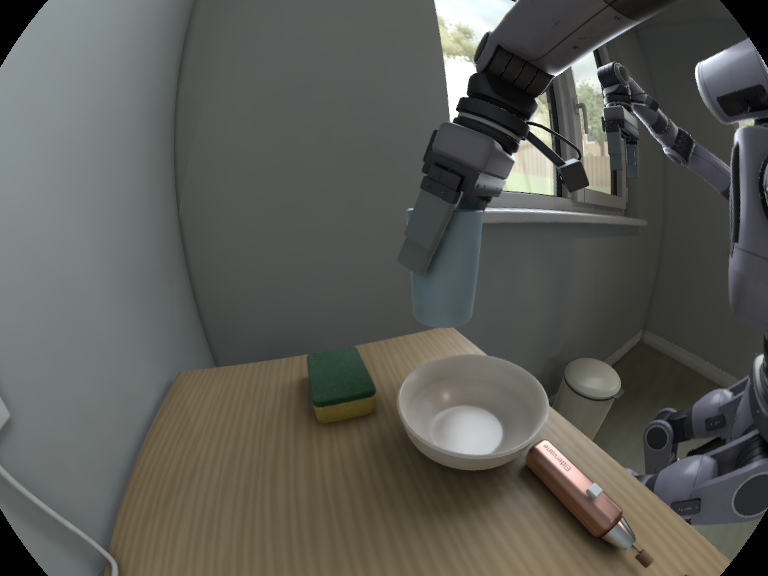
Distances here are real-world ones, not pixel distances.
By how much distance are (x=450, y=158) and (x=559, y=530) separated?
11.81 inches

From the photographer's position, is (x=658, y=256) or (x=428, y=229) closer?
(x=428, y=229)

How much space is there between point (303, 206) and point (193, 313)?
12.47 inches

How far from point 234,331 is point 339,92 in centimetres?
54.7

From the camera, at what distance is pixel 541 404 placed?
7.27 inches

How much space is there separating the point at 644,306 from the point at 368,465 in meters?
2.18

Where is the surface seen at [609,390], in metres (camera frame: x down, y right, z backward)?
(0.355, 0.780, -0.642)

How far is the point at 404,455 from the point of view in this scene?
7.98 inches

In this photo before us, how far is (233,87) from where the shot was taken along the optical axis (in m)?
0.36

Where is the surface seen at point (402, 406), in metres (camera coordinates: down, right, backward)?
(0.097, 0.015, -0.203)

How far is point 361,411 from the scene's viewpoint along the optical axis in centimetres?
25.0

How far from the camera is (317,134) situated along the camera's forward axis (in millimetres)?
450

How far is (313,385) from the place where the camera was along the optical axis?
0.840 ft

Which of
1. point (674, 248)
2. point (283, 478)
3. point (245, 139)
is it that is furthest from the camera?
point (674, 248)

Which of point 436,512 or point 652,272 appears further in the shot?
point 652,272

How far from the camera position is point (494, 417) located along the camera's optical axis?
22.8cm

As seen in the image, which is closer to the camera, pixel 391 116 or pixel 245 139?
pixel 245 139

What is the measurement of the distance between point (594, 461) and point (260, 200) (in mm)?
616

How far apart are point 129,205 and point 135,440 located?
1.008ft

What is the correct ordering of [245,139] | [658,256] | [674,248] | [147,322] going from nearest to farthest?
1. [147,322]
2. [245,139]
3. [674,248]
4. [658,256]

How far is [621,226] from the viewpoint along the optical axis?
0.87 metres

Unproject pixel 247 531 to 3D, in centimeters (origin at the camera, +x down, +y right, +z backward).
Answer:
(18.2, -10.2, -12.1)

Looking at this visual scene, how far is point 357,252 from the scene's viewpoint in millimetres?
548
